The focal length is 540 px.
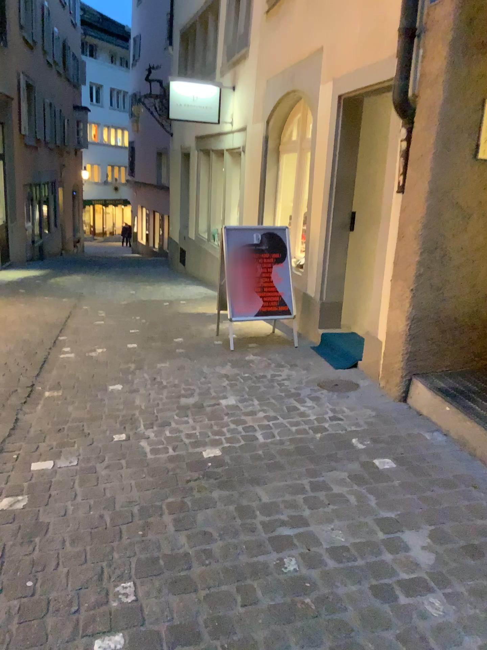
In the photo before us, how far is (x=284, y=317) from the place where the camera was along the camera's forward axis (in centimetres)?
496

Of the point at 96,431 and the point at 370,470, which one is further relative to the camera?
the point at 96,431

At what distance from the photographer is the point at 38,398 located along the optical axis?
3.54 metres

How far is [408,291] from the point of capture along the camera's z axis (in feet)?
10.8

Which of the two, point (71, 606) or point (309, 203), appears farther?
point (309, 203)

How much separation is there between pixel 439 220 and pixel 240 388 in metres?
1.68

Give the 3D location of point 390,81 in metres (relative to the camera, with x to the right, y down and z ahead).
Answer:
(0.98, -1.56, 3.56)

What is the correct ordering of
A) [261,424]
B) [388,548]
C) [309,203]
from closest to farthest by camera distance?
[388,548] < [261,424] < [309,203]

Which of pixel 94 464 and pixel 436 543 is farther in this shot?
pixel 94 464

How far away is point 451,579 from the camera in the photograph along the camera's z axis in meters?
1.90

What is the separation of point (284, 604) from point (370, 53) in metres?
3.62

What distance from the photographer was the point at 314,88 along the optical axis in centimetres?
481

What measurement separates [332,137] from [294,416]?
2.56 m

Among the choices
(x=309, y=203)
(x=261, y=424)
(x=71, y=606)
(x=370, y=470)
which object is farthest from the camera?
(x=309, y=203)

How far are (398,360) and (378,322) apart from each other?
46 cm

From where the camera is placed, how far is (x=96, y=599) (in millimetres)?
1778

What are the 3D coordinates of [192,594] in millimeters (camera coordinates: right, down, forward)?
(-167, 927, 1809)

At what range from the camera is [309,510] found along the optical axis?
2299mm

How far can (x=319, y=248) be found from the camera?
4.79 m

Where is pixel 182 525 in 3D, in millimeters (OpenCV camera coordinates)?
(-242, 839, 2176)

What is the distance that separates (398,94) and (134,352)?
282 centimetres

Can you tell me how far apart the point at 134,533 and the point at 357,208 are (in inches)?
146

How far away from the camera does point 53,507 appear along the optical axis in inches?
89.9
